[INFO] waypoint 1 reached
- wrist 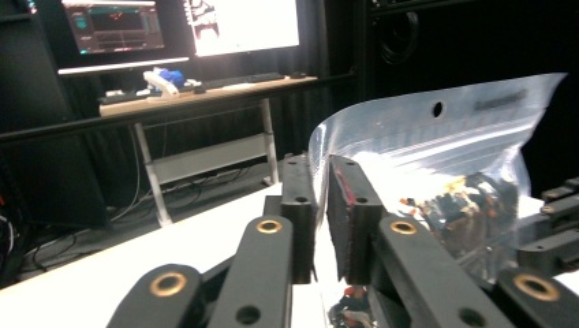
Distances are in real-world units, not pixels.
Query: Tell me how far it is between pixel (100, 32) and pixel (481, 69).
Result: 1.58 m.
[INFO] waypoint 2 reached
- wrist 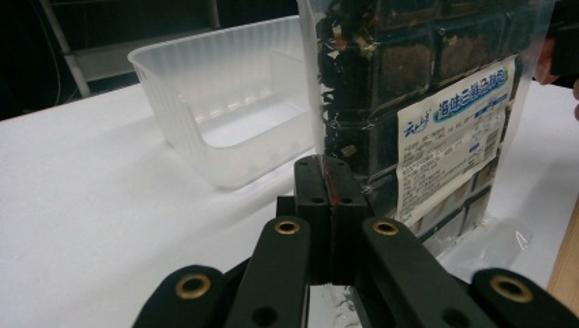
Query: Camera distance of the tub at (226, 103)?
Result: 0.36 m.
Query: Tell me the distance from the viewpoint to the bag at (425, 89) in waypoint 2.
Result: 0.13 m.
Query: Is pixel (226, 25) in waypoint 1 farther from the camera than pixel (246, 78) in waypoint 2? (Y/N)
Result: Y.
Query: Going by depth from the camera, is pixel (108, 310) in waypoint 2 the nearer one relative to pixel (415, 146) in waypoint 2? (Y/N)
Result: N.
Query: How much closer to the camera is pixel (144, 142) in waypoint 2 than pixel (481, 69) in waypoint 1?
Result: 0.81 m.
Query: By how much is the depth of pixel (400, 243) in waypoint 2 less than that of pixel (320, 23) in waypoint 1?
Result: 1.65 m.
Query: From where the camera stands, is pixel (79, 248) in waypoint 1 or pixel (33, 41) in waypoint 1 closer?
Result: Pixel (33, 41) in waypoint 1.
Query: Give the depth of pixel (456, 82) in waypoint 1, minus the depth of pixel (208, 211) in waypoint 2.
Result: 0.98 m.
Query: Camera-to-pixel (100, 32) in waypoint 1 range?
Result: 1.28 m.
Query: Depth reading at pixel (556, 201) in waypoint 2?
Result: 0.26 m.
